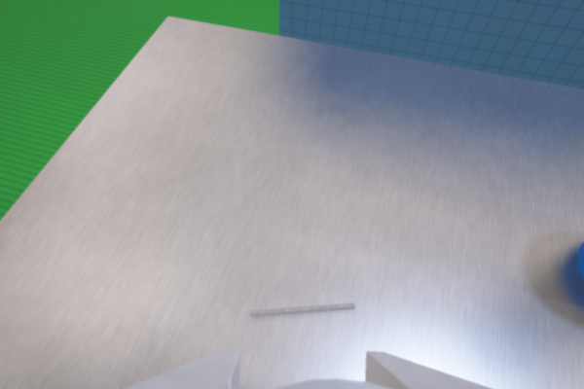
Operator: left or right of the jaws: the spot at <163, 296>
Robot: Left.
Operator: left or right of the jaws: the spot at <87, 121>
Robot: Left.
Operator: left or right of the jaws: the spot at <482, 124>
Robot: Right.
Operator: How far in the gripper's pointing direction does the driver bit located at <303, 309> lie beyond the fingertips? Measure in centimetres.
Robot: 5.5 cm.
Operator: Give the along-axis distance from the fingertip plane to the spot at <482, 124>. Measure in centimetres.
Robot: 13.2 cm.
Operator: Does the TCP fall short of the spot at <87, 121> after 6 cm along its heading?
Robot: Yes.
